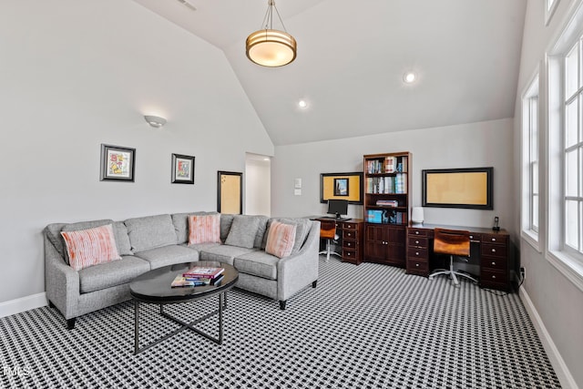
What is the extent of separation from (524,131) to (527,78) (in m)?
0.66

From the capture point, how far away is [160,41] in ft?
13.2

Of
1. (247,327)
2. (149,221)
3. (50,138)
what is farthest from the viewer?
(149,221)

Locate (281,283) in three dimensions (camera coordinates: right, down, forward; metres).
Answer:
(-0.12, 1.00, 2.98)

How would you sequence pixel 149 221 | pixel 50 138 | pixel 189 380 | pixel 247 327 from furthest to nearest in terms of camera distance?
pixel 149 221 > pixel 50 138 > pixel 247 327 > pixel 189 380

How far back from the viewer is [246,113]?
570 cm

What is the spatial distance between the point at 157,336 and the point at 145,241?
5.51ft

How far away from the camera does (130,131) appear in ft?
12.8

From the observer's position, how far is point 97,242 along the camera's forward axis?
9.98 ft

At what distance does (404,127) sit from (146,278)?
459 centimetres

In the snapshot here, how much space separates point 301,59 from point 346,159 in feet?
7.09

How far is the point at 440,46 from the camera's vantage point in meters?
3.50

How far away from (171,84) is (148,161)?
52.5 inches

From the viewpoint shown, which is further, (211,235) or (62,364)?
(211,235)

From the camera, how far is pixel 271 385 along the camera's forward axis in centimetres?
181

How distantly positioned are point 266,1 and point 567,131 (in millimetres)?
3534

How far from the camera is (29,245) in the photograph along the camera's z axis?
9.87ft

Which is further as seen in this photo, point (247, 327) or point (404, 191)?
point (404, 191)

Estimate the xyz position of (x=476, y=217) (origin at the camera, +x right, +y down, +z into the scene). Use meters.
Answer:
(2.94, 0.36, 4.21)

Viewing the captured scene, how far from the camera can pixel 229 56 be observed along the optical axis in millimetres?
4930

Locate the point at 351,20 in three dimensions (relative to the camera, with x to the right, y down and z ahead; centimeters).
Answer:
(81, -237, 361)

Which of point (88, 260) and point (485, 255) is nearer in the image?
point (88, 260)

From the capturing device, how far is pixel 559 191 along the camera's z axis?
215 centimetres
